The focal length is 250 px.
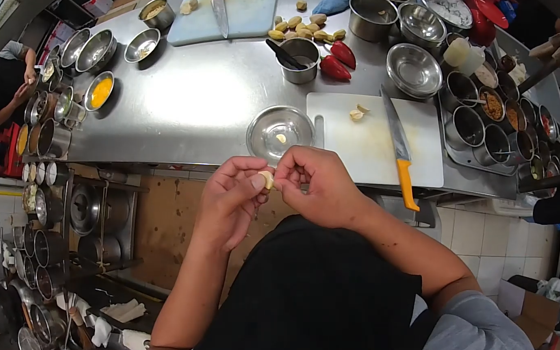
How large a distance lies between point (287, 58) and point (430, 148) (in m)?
0.477

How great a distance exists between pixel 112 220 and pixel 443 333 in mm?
1778

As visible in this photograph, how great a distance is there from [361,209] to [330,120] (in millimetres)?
412

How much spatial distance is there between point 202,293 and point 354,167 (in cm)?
49.6

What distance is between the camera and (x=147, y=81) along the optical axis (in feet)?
2.580

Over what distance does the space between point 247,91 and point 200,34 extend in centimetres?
30.3

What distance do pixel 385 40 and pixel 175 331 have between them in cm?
97.0

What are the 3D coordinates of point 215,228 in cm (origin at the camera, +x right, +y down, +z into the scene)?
(-8.2, 6.7, 30.6)

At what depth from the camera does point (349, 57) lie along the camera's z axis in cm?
68.7

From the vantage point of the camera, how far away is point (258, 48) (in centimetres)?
74.4

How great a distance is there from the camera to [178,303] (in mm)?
323

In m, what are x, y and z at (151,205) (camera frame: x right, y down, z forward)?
(-0.909, 0.198, 1.594)

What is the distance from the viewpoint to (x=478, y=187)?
0.611 m

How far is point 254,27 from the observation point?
2.386 ft

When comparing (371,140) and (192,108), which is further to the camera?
(192,108)

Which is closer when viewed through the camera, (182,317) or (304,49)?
(182,317)

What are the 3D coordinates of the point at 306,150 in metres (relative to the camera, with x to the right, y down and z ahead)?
(0.034, -0.032, 0.319)

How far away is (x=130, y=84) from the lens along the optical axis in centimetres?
79.8

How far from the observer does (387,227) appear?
0.321 m

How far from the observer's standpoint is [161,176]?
1669mm

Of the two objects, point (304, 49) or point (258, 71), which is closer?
point (304, 49)
